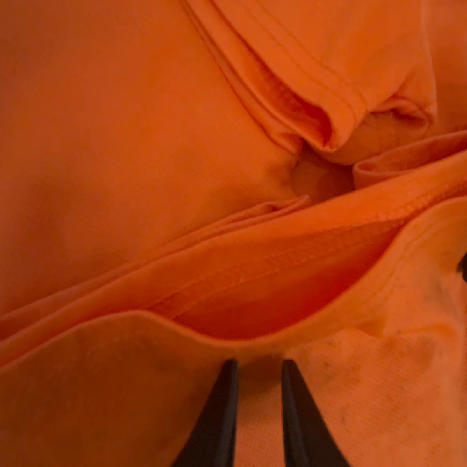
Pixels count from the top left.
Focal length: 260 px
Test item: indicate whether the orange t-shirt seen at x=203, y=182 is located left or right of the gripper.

Confirmed: left.

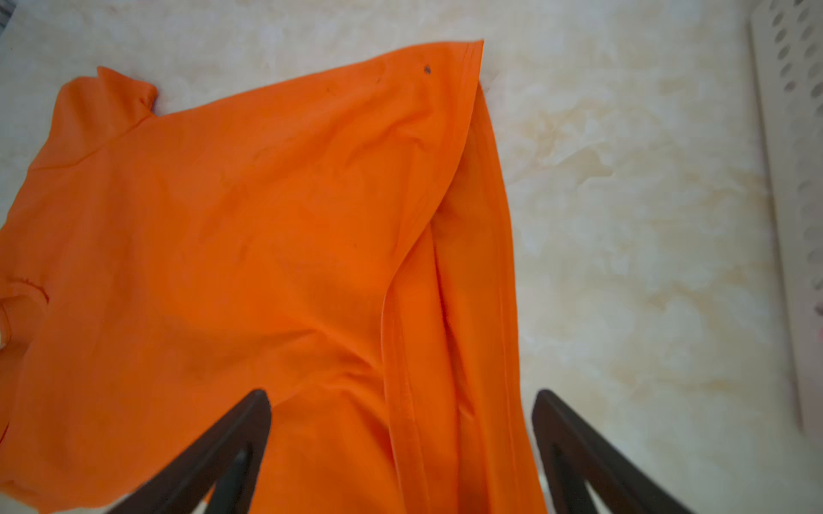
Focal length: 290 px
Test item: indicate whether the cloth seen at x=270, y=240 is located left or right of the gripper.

Confirmed: left.

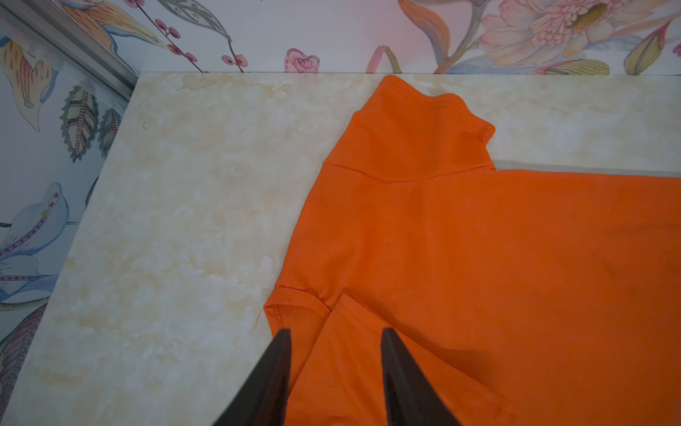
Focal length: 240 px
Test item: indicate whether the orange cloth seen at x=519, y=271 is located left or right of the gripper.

Confirmed: right.

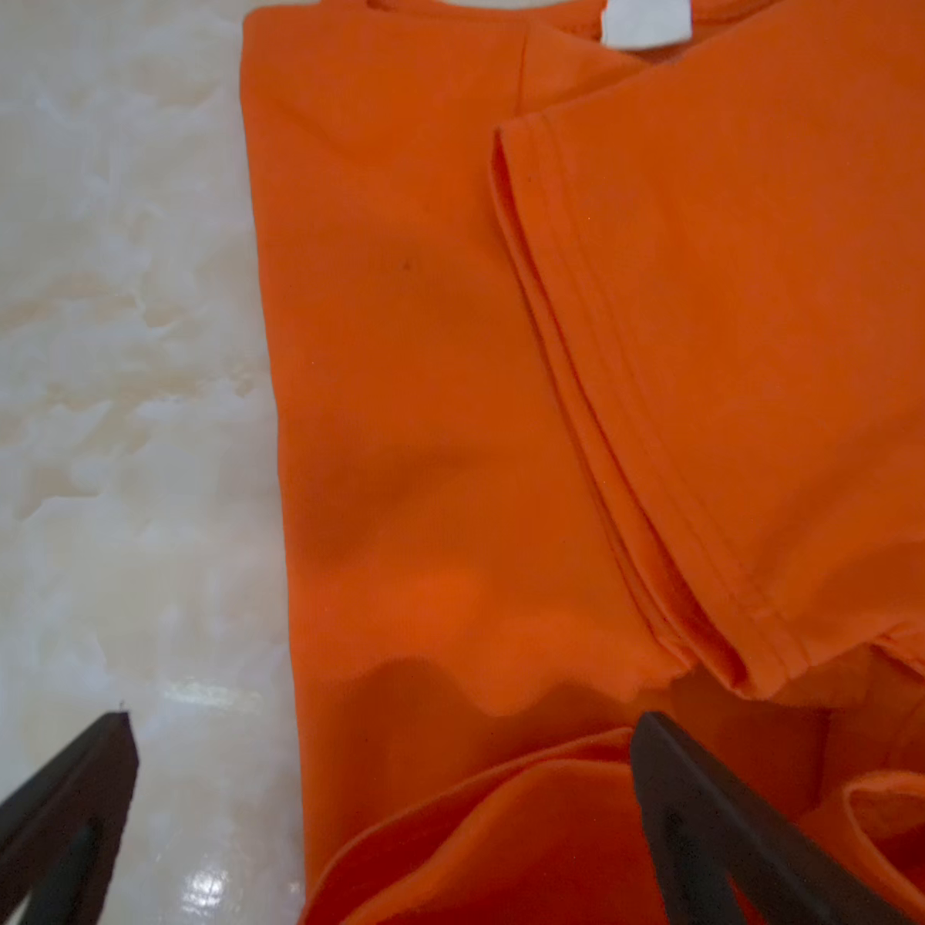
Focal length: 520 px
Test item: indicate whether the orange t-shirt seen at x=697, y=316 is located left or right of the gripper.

Confirmed: right.

